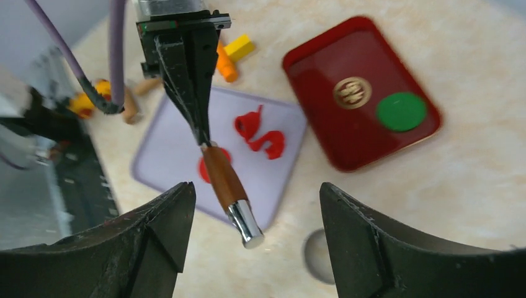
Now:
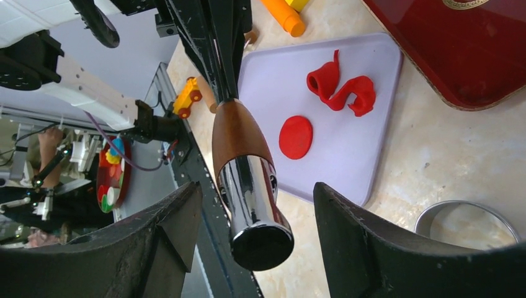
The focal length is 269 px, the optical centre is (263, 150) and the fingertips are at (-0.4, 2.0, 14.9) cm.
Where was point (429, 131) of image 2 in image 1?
[316, 179]
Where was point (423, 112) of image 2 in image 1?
[314, 165]
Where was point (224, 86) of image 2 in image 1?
[203, 131]
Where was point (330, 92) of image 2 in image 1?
[251, 136]
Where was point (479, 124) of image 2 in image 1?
[344, 180]
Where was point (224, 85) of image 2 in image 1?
[203, 131]
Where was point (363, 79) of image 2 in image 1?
[277, 133]
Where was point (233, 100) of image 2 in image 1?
[212, 145]
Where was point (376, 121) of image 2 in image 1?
[282, 166]
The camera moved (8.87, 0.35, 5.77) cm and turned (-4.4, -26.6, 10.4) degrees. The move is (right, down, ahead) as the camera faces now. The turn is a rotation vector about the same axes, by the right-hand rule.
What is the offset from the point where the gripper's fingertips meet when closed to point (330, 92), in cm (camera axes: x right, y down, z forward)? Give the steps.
Same point in image 1: (251, 136)
Lens distortion: small
With the camera's turn undone = (251, 136) rotated by (4.4, 26.6, -10.4) degrees = (378, 103)
Disparity in x = 378 - 330 = 48 px
Pixels from centre = 378 - 263 = 115 px
Depth = (focal length * move right - pixels from centre * move ahead) / disparity = (269 * 8.87 - 115 * 5.77) / 48 = (2386.03 - 663.55) / 48 = 1722.48 / 48 = 35.9 cm
Right of the camera = (x - centre x) * depth / focal length = (330 - 263) * 35.9 / 269 = 8.9 cm
Down from the camera = (y - centre y) * depth / focal length = (92 - 150) * 35.9 / 269 = -7.7 cm
From the fingertips = (right, down, depth) - fingertips = (8.9, -7.7, 35.9) - (-0.4, 2.0, 14.9) = (9.3, -9.7, 21.0) cm
If I closed now, would that point be between the fingertips? no
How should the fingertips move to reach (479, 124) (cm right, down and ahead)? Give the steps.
Same point in image 1: (344, 180)
Lens distortion: too large to triangulate
Depth by eye ~ 24.3 cm
Right of the camera ~ 19.9 cm
Down from the camera ~ -2.4 cm
From the fingertips = (right, down, depth) - fingertips = (19.9, -2.4, 24.3) - (-0.4, 2.0, 14.9) = (20.3, -4.4, 9.4) cm
If I closed now, would that point be between the fingertips? no
